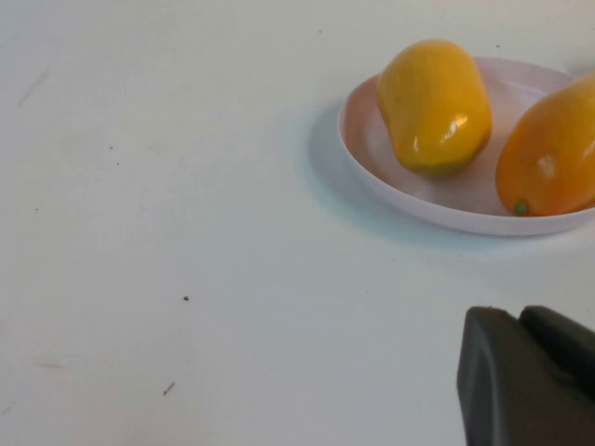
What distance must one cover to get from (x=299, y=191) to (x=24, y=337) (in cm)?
16.7

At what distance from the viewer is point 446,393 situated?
0.238 meters

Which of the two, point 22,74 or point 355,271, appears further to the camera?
point 22,74

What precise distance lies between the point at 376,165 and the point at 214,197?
10.2 centimetres

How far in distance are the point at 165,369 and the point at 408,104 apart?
18.8 centimetres

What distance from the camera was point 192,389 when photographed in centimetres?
24.6

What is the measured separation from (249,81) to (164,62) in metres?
0.083

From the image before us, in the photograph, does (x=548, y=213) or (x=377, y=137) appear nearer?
(x=548, y=213)

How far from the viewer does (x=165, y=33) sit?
1.689ft

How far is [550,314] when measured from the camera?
0.107 m

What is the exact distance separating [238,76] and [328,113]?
9.3 cm

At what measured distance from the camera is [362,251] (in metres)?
0.302

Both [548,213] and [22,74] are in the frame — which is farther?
[22,74]

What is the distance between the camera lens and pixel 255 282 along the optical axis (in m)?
0.290

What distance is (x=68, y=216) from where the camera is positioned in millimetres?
335

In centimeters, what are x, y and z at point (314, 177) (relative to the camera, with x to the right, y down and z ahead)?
(1.3, -3.3, 35.0)

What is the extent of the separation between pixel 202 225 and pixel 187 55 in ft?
0.722

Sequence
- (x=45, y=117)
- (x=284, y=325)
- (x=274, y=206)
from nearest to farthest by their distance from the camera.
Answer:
1. (x=284, y=325)
2. (x=274, y=206)
3. (x=45, y=117)

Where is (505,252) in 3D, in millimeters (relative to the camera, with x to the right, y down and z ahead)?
(111, 11, 296)

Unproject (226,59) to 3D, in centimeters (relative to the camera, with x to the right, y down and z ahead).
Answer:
(-5.7, -14.3, 47.3)

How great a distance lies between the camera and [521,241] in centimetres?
30.1

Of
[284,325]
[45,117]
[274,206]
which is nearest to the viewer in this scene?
[284,325]

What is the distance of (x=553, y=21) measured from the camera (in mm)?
493
